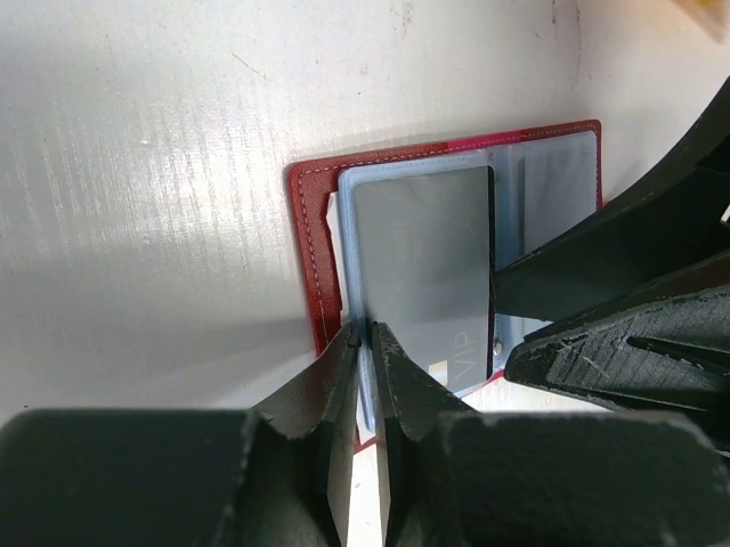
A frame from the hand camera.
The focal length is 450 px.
Input: Which one is closer to the lens, the surface at (13,293) or the surface at (708,329), in this image?
Output: surface at (13,293)
Input: Which one is closer to the lens, the surface at (694,360) or the surface at (82,138), in this image?
Output: surface at (82,138)
Input: Which one is closer to the lens, the surface at (441,280) or the surface at (21,441), in this image?
Output: surface at (21,441)
Input: Find the real distance, not the image one, between the surface at (21,441) and the surface at (82,138). [cm] Number only.
Output: 9.2
Input: camera to the surface at (171,92) distance pls
[cm] Number only.
Output: 11.1
